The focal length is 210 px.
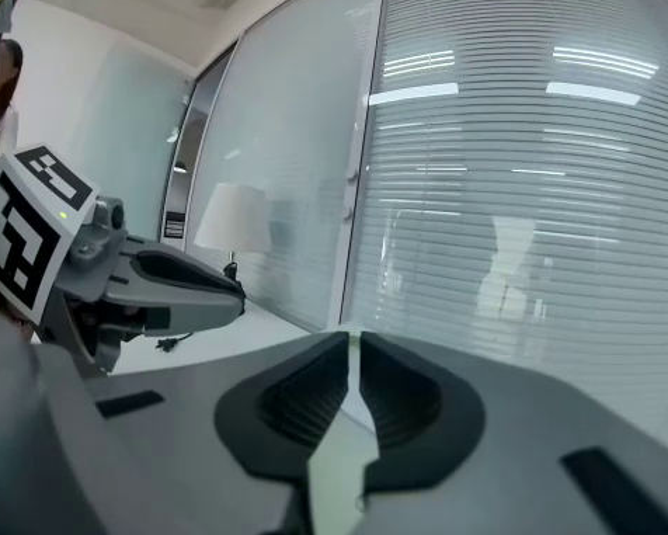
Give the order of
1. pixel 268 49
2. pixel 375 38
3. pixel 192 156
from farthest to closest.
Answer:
pixel 192 156
pixel 268 49
pixel 375 38

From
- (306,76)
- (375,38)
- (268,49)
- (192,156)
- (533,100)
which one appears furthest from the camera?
(192,156)

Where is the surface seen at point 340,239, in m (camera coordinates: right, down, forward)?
(0.013, -0.058, 0.441)

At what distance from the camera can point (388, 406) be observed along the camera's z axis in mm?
88

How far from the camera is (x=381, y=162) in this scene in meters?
0.40

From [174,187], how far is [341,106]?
5.234ft

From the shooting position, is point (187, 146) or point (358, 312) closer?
point (358, 312)

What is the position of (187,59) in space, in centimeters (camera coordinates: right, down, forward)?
(-126.3, -159.7, 104.0)

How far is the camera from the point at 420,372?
2.84 inches

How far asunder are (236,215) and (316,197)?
193 mm

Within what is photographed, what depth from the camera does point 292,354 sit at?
0.292ft

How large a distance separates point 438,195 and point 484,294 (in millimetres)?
195

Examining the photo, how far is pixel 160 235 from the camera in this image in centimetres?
143.1

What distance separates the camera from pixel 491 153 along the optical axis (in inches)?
10.92

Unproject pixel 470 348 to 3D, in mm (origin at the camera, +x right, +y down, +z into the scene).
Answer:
(240, 155, 335)

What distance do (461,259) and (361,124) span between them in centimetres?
36.2

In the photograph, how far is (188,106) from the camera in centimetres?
126.0

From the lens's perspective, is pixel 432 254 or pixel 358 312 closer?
pixel 432 254

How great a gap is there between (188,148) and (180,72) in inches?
29.20

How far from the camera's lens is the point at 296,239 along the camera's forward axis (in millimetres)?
547

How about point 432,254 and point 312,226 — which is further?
point 312,226

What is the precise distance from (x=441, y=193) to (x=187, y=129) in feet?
6.16

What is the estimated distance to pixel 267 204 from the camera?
603mm
